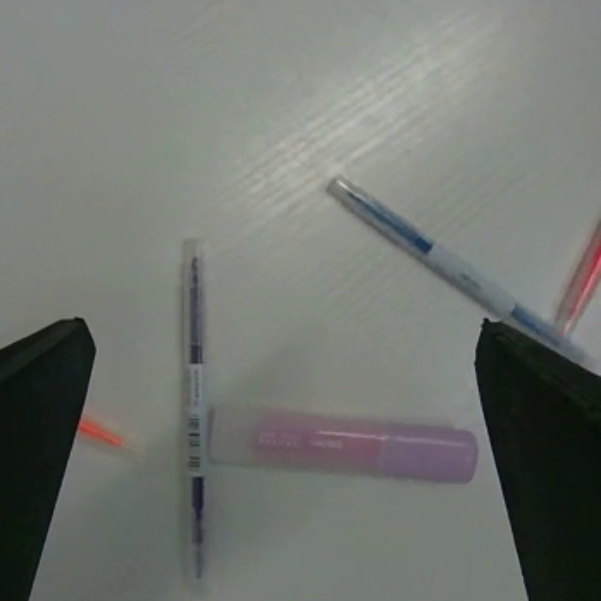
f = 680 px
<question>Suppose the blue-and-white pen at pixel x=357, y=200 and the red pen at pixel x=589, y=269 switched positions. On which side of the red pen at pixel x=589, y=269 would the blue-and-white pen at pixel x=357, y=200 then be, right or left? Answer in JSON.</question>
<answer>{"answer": "right"}</answer>
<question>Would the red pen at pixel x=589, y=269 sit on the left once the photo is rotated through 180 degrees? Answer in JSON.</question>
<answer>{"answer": "yes"}</answer>
